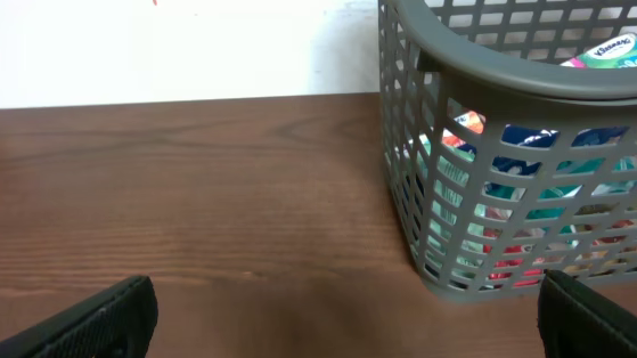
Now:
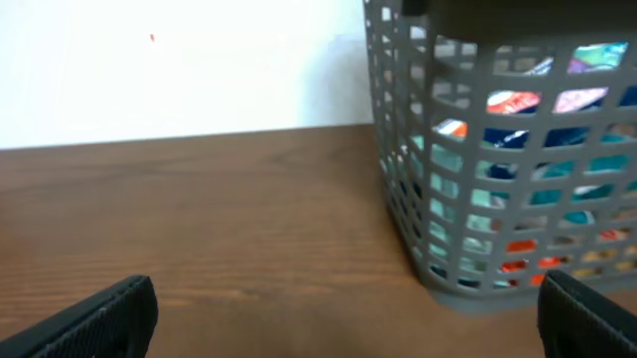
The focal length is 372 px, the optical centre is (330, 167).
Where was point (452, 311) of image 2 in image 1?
[441, 300]
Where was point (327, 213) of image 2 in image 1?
[331, 195]
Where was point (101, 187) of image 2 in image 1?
[113, 157]
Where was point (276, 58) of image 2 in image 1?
[283, 26]
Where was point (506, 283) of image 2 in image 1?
[491, 286]
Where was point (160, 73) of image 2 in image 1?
[163, 38]
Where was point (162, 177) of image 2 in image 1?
[171, 147]
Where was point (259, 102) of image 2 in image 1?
[265, 68]
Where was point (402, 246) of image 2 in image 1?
[401, 235]
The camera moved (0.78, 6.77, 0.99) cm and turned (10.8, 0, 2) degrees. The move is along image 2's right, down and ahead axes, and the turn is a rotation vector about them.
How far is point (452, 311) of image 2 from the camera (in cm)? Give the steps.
Match in image 1: (441, 300)
Lens distortion: small
Without the rotation = (441, 300) rotated by (-10.8, 0, -2) degrees = (457, 381)
Shift in y = 381 - 311 = 70 px
Pixels from centre = 381 - 167 = 214 px
Depth = (focal length * move down - pixels from centre * move ahead) / shift = (372 * 6.77 - 214 * 0.99) / 70 = (2518.44 - 211.86) / 70 = 2306.58 / 70 = 33.0 cm
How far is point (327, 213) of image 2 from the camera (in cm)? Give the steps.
Match in image 1: (331, 195)
Lens distortion: small
Without the rotation = (331, 195) rotated by (-10.8, 0, -2) degrees = (333, 267)
Shift in y = 267 - 213 = 54 px
Pixels from centre = 267 - 167 = 100 px
Depth = (focal length * move down - pixels from centre * move ahead) / shift = (372 * 6.77 - 100 * 0.99) / 54 = (2518.44 - 99) / 54 = 2419.44 / 54 = 44.8 cm
